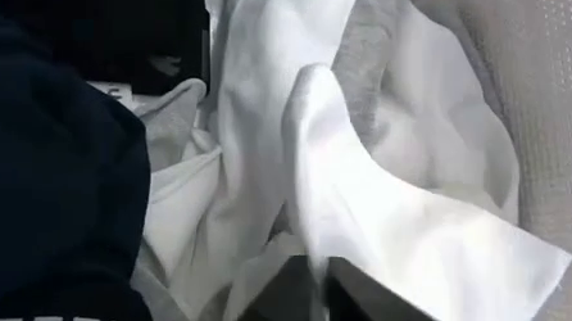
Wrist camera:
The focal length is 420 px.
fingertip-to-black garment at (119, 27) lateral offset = Left: 0.074 m.
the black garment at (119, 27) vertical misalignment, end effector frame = Up: 0.065 m.
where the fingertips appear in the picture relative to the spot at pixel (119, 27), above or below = Below.
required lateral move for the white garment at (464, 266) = Right.
